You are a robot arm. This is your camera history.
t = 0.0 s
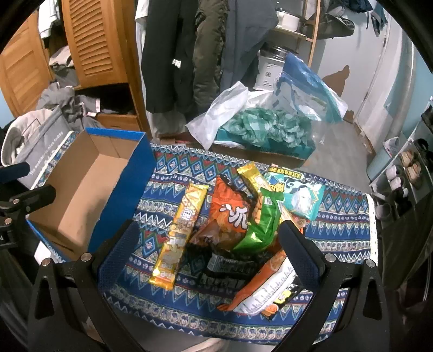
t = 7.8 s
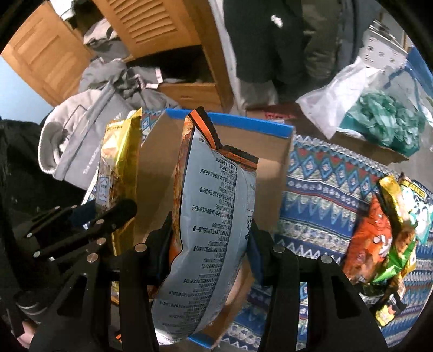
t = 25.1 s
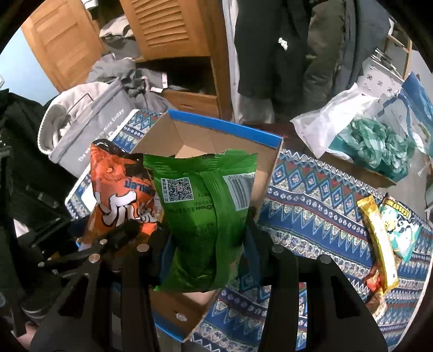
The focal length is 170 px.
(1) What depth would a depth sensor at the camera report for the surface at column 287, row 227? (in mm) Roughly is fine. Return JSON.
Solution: {"value_mm": 249}
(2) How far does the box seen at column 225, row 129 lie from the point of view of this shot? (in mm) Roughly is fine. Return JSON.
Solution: {"value_mm": 271}
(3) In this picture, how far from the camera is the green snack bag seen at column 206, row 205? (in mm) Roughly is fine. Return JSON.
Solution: {"value_mm": 90}
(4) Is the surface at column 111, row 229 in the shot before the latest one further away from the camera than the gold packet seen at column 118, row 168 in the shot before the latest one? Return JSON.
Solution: {"value": false}
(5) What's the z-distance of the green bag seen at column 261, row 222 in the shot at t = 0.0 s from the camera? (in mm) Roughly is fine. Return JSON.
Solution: {"value_mm": 260}
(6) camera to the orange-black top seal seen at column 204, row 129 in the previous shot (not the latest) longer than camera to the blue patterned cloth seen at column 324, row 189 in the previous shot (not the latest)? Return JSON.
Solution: {"value": false}
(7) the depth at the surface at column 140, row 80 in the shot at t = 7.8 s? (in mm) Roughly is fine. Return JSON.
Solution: {"value_mm": 727}
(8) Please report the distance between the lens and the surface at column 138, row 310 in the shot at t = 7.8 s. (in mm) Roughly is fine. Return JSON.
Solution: {"value_mm": 39}
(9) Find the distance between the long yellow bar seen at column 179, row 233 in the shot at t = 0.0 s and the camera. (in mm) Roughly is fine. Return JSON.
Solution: {"value_mm": 284}
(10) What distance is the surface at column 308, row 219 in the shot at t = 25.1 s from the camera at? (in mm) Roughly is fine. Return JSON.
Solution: {"value_mm": 245}
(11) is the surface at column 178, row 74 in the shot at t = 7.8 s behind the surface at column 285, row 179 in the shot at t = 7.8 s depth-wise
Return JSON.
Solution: {"value": true}
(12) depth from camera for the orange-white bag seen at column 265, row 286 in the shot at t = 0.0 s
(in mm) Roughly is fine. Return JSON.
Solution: {"value_mm": 172}
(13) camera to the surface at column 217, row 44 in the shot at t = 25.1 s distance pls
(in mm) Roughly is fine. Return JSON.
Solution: {"value_mm": 499}
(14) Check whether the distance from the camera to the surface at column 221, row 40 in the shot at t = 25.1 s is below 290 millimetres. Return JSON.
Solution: {"value": false}
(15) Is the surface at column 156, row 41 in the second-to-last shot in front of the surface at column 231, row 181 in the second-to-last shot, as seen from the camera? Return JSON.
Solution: {"value": false}
